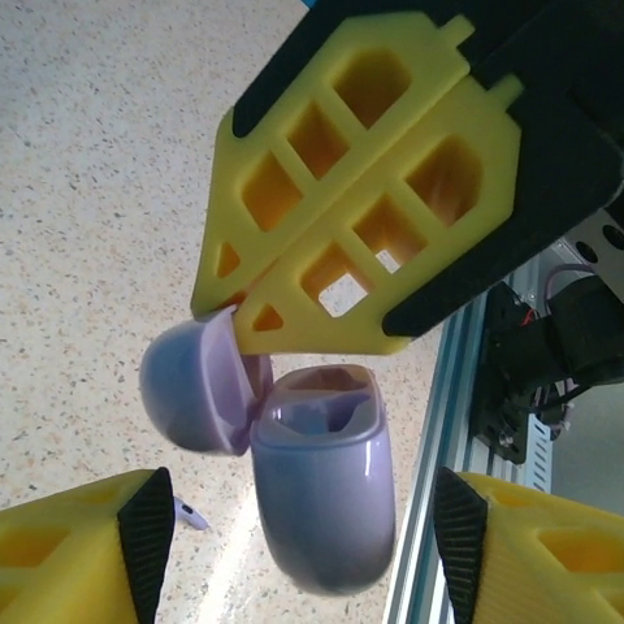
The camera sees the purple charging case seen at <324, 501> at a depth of 2.9 in.
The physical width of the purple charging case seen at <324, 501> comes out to 0.8 in.
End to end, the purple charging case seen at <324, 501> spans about 1.5 in.
